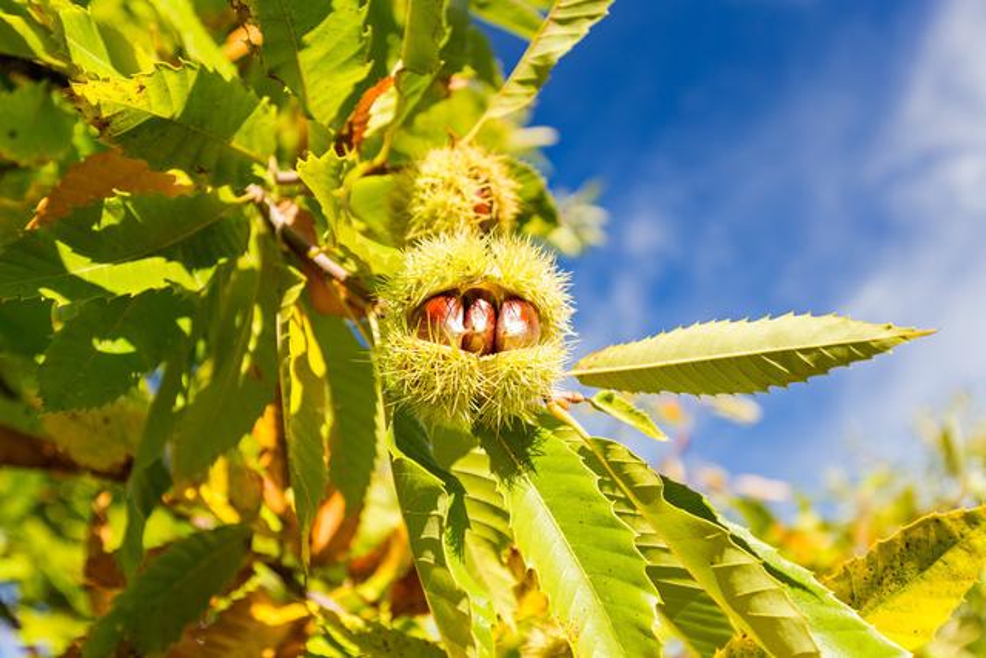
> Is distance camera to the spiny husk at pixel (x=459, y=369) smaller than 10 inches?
no
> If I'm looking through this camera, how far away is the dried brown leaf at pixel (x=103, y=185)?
about 54.3 centimeters
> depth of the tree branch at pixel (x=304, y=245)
about 57.6 centimeters
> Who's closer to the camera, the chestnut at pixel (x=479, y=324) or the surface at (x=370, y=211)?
the chestnut at pixel (x=479, y=324)
